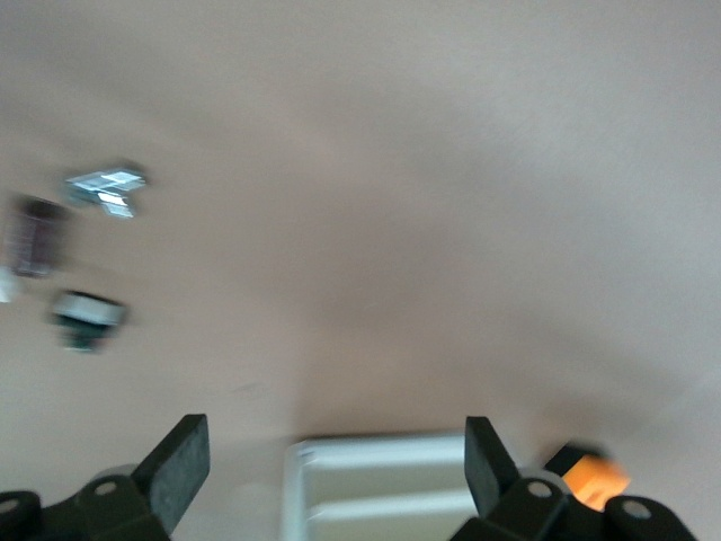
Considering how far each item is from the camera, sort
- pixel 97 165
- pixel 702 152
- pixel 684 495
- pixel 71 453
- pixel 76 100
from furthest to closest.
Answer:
pixel 684 495 > pixel 71 453 > pixel 702 152 > pixel 97 165 > pixel 76 100

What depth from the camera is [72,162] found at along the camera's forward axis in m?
0.34

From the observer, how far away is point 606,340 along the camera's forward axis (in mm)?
553

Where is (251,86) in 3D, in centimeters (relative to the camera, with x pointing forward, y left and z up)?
(33.2, 8.6, 14.4)

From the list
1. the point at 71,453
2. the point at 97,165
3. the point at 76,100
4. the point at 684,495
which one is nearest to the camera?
the point at 76,100

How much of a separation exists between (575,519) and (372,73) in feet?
1.06

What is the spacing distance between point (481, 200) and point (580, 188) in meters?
0.10

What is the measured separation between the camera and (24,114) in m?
0.32

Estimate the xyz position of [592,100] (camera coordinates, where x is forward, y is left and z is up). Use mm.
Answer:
(379, -200, 153)

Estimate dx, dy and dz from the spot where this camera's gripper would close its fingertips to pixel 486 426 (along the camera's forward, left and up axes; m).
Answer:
(-0.023, -0.050, 0.013)

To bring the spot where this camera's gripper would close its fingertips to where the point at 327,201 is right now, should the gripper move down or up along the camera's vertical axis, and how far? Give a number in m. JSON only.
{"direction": "up", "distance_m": 0.129}

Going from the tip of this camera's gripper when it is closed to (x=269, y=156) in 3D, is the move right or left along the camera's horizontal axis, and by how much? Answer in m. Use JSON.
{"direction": "left", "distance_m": 0.068}

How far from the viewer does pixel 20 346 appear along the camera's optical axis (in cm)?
42.4

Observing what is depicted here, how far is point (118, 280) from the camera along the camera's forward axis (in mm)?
402

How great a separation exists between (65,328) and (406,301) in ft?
1.06

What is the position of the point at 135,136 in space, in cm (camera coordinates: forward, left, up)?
(33.8, 17.8, 10.8)

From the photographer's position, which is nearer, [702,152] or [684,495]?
[702,152]

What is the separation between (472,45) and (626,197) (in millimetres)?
231

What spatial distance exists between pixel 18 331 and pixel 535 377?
1.912 feet

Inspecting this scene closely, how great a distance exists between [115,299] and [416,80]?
336 mm

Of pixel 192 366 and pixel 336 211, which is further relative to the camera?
pixel 192 366

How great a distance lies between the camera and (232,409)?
0.52 meters

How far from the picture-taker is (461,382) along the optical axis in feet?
1.82

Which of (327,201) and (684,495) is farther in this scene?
(684,495)

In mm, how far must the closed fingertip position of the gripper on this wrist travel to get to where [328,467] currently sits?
431

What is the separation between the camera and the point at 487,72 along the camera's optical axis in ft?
1.16

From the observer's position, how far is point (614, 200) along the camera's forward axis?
1.442 feet
